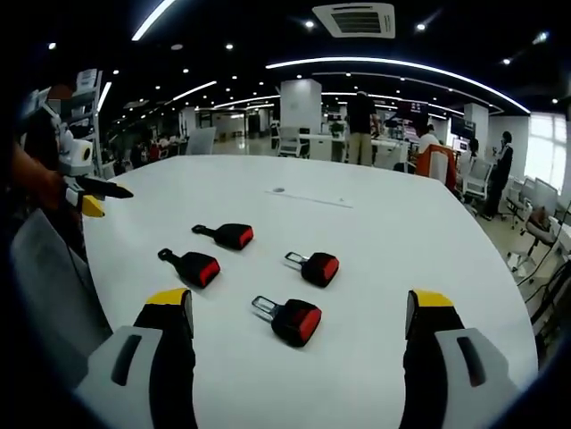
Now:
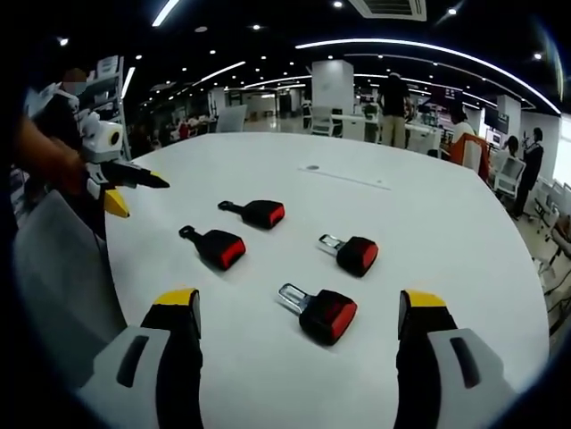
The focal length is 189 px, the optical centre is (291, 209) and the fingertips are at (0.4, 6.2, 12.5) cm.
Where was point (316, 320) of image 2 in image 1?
[286, 324]
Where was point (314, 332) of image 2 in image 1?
[285, 336]
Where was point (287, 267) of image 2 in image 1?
[258, 282]
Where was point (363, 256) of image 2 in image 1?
[324, 269]
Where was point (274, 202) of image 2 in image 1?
[243, 225]
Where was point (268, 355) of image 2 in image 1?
[247, 357]
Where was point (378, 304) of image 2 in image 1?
[342, 309]
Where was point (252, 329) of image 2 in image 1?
[232, 336]
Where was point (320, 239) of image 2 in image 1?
[286, 256]
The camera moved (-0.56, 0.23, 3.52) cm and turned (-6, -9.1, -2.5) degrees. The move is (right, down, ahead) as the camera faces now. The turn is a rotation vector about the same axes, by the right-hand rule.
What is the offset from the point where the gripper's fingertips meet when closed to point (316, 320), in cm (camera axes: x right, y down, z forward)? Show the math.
Match in image 1: (286, 324)
Lens distortion: too large to triangulate
Estimated depth ≈ 15.8 cm
Right of the camera ≈ 2.4 cm
Down from the camera ≈ 10.6 cm
From the fingertips = (right, down, depth) − fingertips = (2.4, 10.6, 15.8) − (0.4, 6.2, 12.5) = (2.0, 4.4, 3.3) cm
Between the fingers? no
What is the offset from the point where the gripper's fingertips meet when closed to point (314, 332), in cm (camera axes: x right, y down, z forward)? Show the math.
Match in image 1: (285, 336)
Lens distortion: too large to triangulate
Estimated depth ≈ 15.8 cm
Right of the camera ≈ 2.3 cm
Down from the camera ≈ 12.2 cm
From the fingertips = (right, down, depth) − fingertips = (2.3, 12.2, 15.8) − (0.4, 6.2, 12.5) = (1.9, 6.0, 3.3) cm
Between the fingers? no
